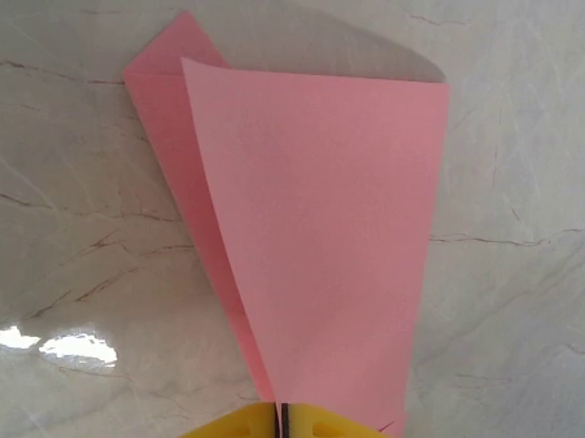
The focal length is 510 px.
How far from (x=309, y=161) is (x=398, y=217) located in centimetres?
3.3

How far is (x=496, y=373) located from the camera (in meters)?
0.181

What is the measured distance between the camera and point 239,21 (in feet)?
0.330

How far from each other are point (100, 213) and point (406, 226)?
0.258ft

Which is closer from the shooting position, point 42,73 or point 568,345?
point 42,73

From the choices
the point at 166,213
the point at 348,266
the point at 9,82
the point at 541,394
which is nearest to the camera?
the point at 9,82

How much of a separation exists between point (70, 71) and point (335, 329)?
90 millimetres

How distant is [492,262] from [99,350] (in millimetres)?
118

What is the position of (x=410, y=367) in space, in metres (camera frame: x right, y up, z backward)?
(0.037, -0.047, -0.158)

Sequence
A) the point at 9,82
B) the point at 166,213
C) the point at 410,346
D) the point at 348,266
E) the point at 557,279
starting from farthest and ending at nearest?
1. the point at 557,279
2. the point at 410,346
3. the point at 348,266
4. the point at 166,213
5. the point at 9,82

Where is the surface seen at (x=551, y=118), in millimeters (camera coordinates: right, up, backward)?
(76, 29, -151)

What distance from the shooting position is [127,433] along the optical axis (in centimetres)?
11.8

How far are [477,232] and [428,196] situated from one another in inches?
0.99

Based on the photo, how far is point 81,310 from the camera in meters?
0.104

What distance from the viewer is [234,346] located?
0.407 feet

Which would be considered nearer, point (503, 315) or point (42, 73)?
point (42, 73)

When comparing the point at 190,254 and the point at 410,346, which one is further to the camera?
the point at 410,346

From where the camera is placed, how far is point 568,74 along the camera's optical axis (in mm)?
149

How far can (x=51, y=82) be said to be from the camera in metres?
0.089

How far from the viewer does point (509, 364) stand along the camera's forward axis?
0.183 m

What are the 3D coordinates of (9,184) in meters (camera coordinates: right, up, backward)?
(-0.051, 0.006, -0.090)

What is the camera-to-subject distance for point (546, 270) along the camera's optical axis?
0.573ft

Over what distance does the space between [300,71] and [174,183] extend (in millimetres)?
36
